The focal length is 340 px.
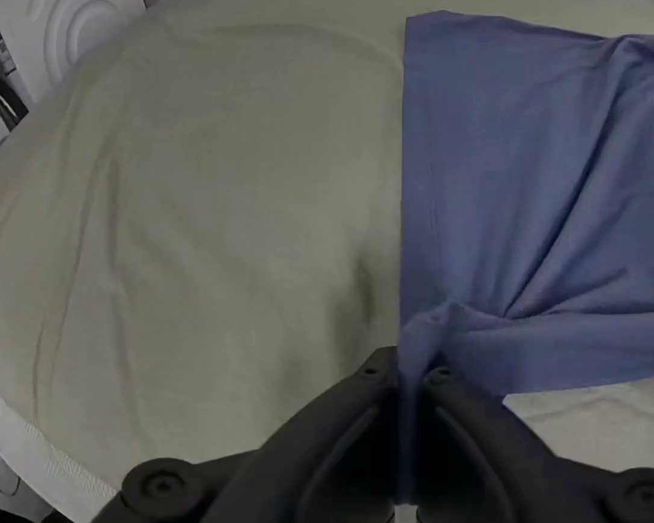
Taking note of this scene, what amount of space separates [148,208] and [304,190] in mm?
132

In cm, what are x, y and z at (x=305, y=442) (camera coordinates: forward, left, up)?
(7.0, 0.6, -4.0)

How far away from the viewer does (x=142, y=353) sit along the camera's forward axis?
195 millimetres

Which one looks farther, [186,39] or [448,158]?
[186,39]

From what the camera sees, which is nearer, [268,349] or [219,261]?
[268,349]

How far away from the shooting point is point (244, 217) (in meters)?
0.23

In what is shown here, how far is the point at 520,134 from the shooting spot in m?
0.21

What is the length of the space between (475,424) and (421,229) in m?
0.14

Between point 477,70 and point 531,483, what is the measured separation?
320 millimetres

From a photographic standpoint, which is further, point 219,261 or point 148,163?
point 148,163

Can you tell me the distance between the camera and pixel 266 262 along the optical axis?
0.21 meters

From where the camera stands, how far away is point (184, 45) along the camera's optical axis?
0.44 meters

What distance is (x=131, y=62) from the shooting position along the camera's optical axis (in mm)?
463

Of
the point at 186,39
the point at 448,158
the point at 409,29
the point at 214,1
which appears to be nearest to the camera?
the point at 448,158

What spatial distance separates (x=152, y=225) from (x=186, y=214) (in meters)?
0.03

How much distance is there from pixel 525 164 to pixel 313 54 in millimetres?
262

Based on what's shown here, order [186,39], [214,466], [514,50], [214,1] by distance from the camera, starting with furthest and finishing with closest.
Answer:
[214,1], [186,39], [514,50], [214,466]

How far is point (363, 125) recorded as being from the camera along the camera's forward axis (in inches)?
9.87

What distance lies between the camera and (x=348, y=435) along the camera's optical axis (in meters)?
0.07

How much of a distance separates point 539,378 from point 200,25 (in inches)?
26.92

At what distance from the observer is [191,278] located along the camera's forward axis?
21.3 cm

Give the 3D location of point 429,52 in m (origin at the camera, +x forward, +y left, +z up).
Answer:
(0.286, -0.095, 0.209)

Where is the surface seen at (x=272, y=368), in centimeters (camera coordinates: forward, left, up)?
(17.7, 3.0, -5.7)
